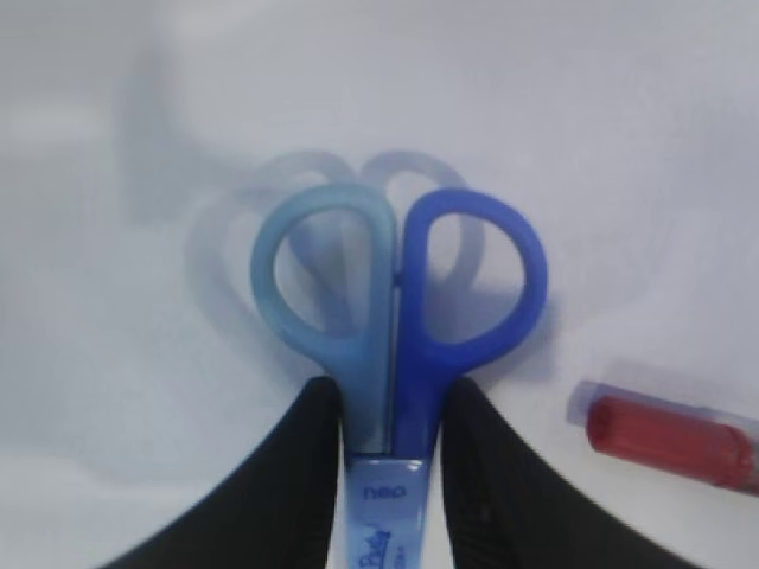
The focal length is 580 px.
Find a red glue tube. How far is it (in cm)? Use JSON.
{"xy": [683, 445], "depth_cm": 12.5}
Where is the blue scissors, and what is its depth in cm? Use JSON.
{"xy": [391, 406], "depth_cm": 11.7}
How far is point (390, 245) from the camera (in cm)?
11.3
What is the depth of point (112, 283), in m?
0.12
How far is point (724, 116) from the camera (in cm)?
12.0
